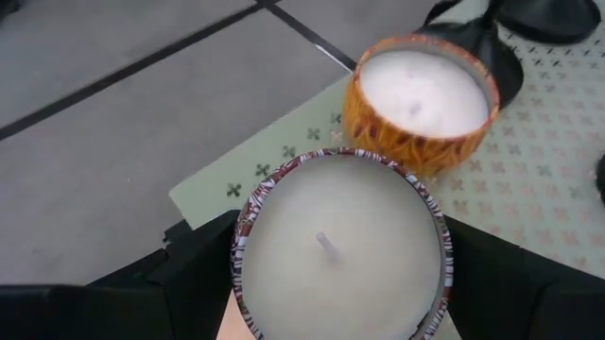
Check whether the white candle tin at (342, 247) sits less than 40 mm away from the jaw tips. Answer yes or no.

yes

